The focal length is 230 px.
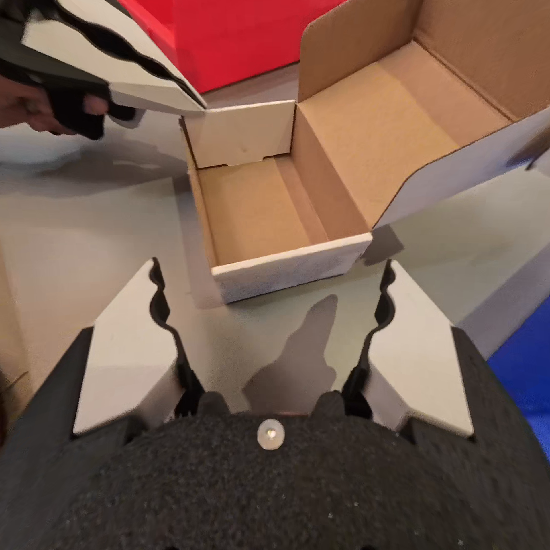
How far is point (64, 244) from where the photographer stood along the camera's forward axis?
0.193 m

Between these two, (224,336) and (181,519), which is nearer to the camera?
(181,519)

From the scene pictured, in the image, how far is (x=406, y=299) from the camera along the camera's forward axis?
93mm

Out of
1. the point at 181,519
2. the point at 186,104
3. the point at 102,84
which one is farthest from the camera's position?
the point at 186,104

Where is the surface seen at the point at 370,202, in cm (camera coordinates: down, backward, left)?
(-4.9, -15.7, -6.5)

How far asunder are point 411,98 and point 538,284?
0.193 metres

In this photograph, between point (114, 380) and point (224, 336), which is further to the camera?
point (224, 336)

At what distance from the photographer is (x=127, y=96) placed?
158mm

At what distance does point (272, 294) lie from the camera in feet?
0.607

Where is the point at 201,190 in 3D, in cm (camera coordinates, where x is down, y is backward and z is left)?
(-8.2, -22.4, 7.1)

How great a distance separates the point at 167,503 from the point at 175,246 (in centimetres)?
18.4

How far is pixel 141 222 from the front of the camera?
0.208 m

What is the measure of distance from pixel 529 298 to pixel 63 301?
37.5 centimetres

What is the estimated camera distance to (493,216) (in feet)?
0.764

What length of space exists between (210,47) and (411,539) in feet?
1.259

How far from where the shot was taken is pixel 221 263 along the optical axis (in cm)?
19.2

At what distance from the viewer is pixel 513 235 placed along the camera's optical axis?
224 mm

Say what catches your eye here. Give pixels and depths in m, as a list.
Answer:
- red bin (232, 38): 0.265 m
- table (89, 238): 0.198 m
